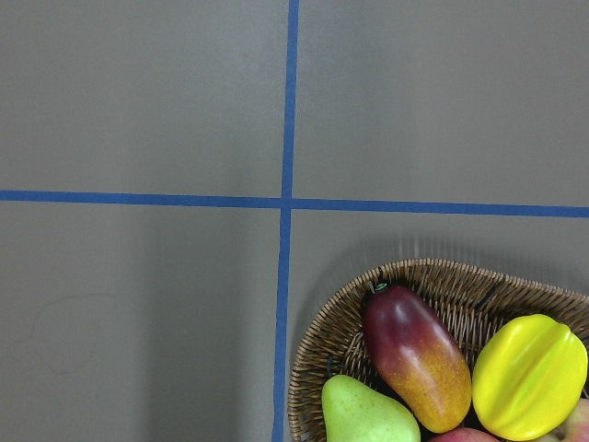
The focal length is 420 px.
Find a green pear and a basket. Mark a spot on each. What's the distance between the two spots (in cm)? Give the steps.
Green pear: pixel (359, 413), depth ≈ 32.6 cm
Basket: pixel (473, 299), depth ≈ 37.5 cm
Offset across the image ≈ 13.4 cm
Depth offset = 37.5 - 32.6 = 4.9 cm
Total distance = sqrt(offset across the image^2 + depth offset^2) = sqrt(13.4^2 + 4.9^2) = 14.3 cm
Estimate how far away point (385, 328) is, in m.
0.33
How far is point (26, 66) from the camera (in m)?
0.42
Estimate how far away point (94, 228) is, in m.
0.40
